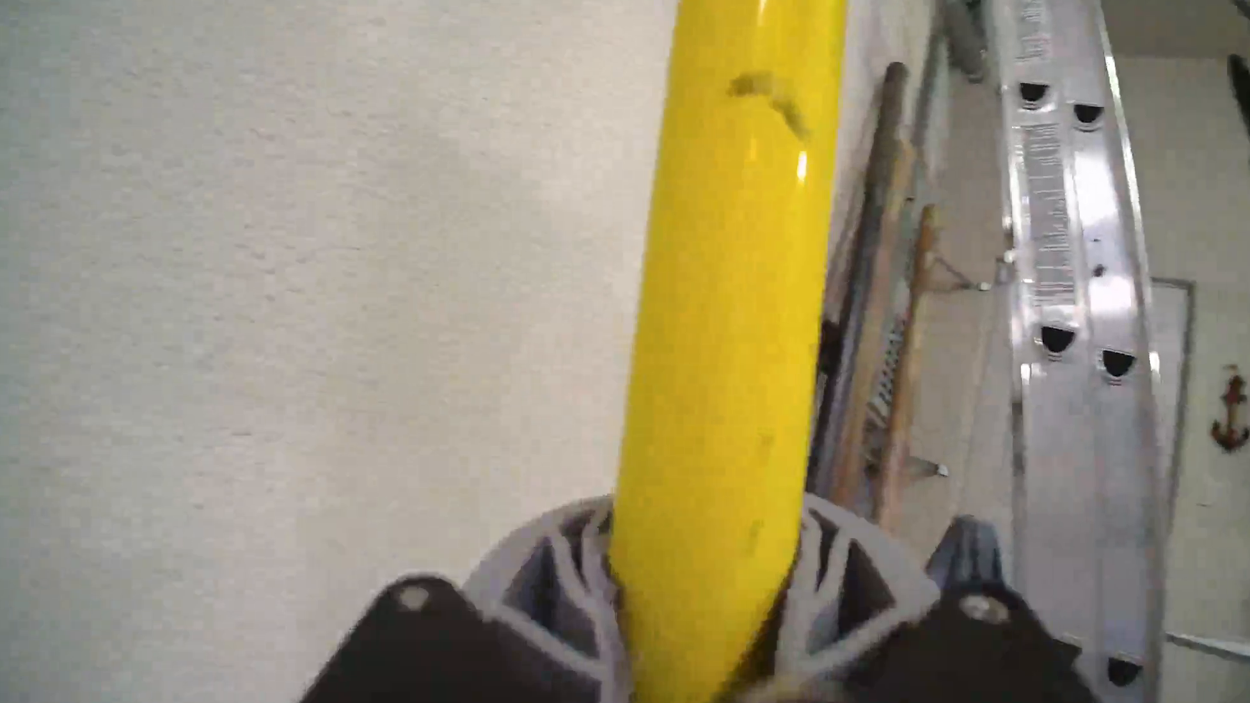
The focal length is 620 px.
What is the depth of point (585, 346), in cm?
38.9
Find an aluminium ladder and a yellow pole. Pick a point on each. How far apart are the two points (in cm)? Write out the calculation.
Aluminium ladder: pixel (1089, 522), depth ≈ 57.0 cm
Yellow pole: pixel (719, 407), depth ≈ 8.6 cm
Difference in the image plane ≈ 42.5 cm
Depth difference = 57.0 − 8.6 = 48.4 cm
Total distance = √(difference in the image plane² + depth difference²) = √(42.5² + 48.4²) = 64.4 cm
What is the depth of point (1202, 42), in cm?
253.3
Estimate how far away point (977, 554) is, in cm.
105.5
